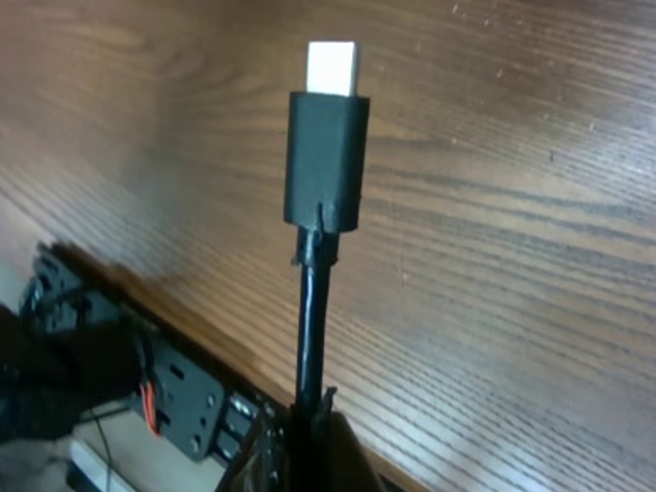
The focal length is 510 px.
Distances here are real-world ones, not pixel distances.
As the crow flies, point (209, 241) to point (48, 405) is 15.2 cm.
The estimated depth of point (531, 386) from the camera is 27.9 cm.
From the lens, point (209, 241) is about 38.5 cm away.
